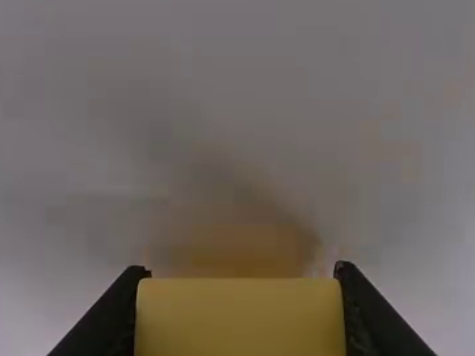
<question>What is the distance between the camera and the yellow plastic block at (239, 350)?</question>
<answer>Approx. 7.9 cm</answer>
